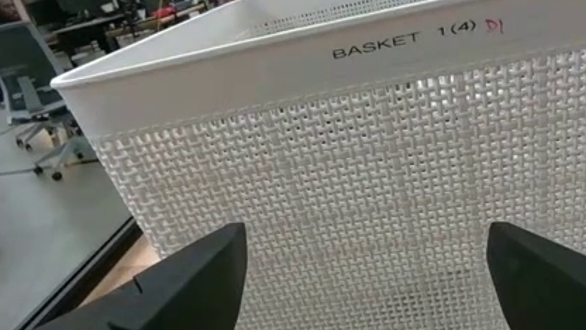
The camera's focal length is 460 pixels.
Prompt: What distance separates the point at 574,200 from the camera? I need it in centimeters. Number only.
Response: 15.3

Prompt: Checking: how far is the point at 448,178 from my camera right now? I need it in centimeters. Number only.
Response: 15.7

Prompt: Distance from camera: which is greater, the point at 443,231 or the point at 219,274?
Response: point at 443,231

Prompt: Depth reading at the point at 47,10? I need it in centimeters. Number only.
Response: 436.9

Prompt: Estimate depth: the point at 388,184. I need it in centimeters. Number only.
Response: 16.0

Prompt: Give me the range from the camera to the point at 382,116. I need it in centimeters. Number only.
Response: 14.8

